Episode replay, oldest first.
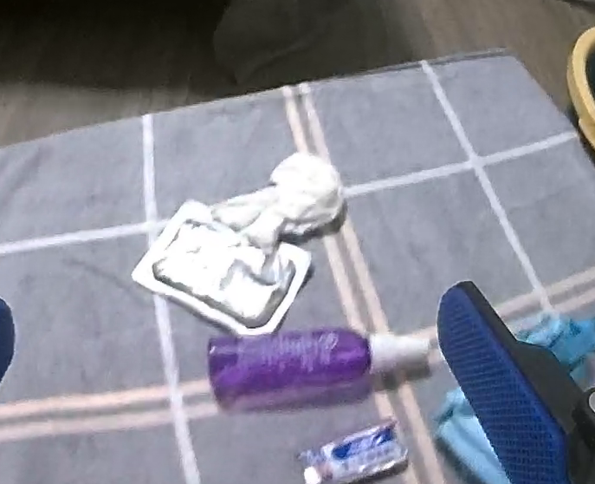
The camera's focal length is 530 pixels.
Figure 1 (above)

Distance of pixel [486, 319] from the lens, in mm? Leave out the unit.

102

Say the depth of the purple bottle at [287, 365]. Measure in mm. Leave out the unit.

284

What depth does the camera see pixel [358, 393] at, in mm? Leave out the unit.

306

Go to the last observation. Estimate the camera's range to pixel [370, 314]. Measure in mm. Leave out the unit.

333

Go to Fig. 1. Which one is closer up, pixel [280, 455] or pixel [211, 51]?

pixel [280, 455]

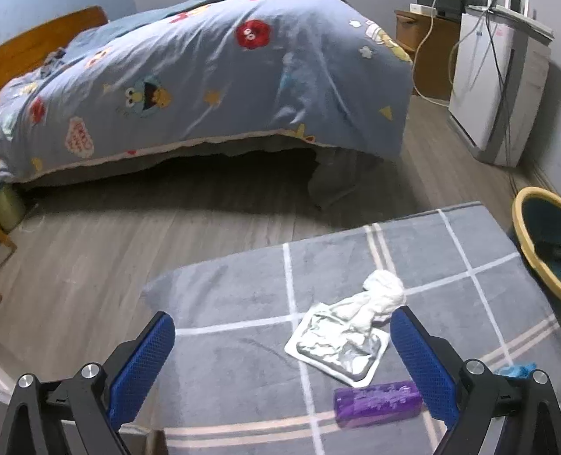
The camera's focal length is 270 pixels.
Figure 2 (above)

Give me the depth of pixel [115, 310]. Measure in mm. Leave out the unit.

561

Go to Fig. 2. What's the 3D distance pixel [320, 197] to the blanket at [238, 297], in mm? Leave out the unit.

472

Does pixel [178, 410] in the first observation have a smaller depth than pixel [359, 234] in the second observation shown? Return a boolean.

True

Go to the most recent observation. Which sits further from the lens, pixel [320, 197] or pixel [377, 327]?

pixel [320, 197]

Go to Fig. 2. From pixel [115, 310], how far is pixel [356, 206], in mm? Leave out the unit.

688

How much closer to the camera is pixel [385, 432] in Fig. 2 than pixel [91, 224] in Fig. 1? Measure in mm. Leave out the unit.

157

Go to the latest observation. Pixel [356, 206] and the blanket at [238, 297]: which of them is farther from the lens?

pixel [356, 206]

